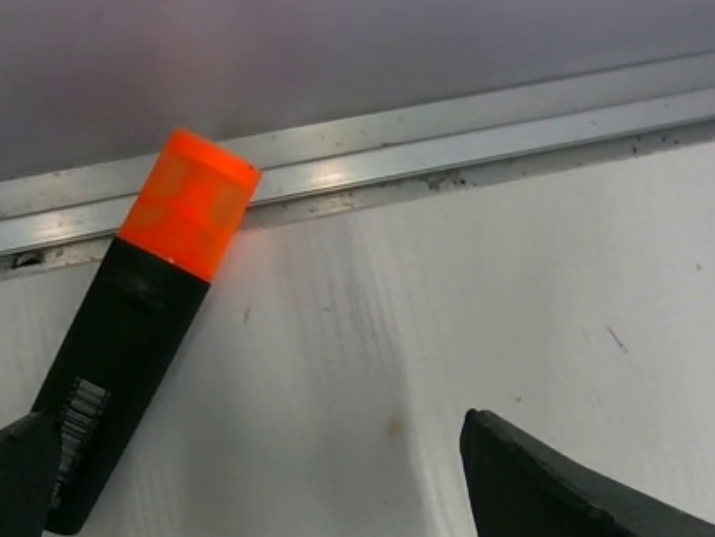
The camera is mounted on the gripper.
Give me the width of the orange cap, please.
2.5 centimetres.

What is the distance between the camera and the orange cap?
17.2 centimetres.

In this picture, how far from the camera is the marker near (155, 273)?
16.8 centimetres.

